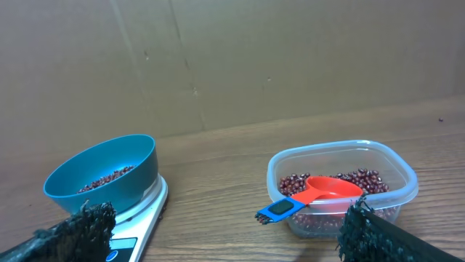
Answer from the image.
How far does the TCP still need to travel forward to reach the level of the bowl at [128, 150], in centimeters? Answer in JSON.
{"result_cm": 32}
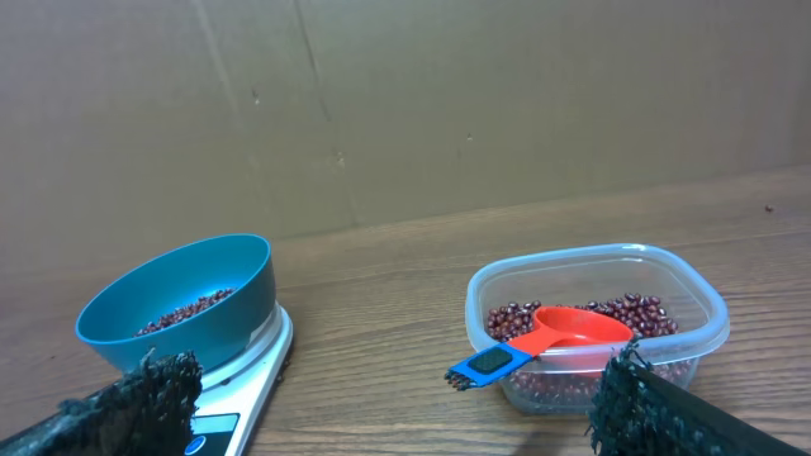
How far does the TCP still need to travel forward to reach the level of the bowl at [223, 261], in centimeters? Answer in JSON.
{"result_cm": 32}
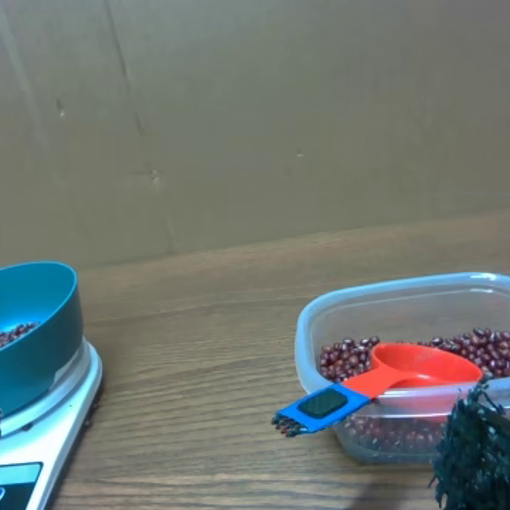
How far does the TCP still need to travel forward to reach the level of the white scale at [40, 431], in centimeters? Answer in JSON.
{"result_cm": 19}
